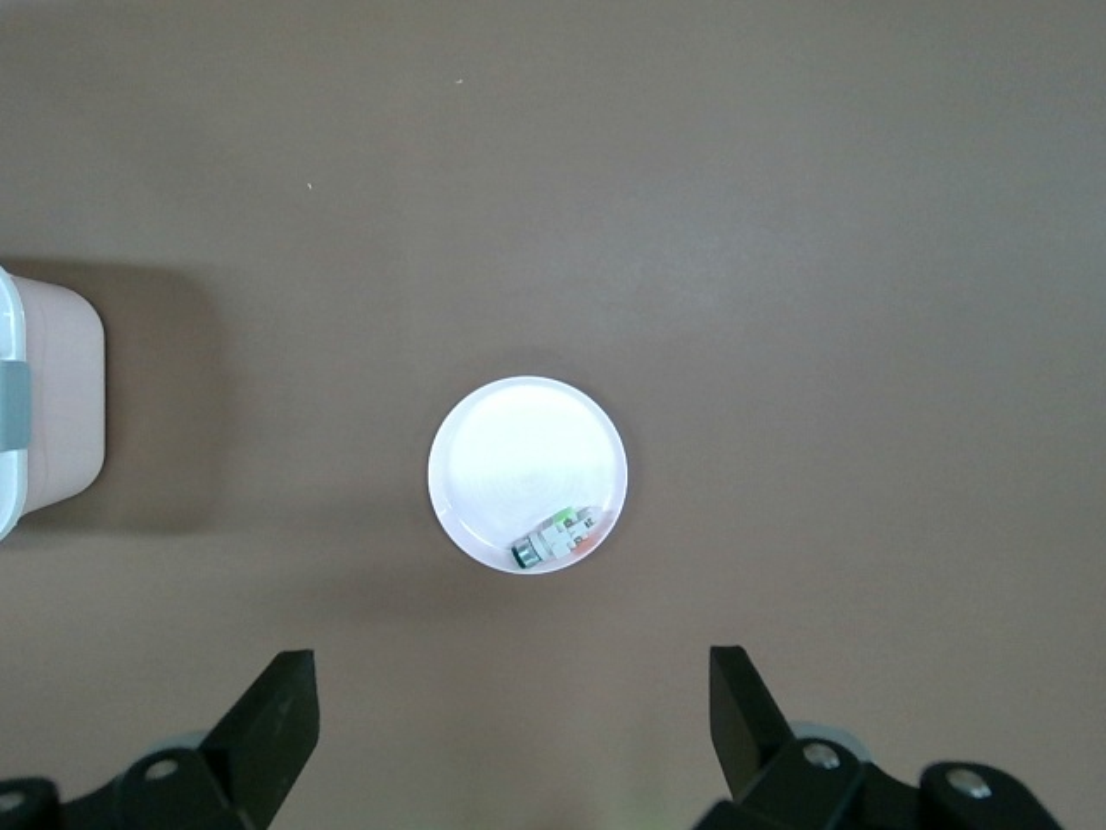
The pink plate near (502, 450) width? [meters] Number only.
0.19
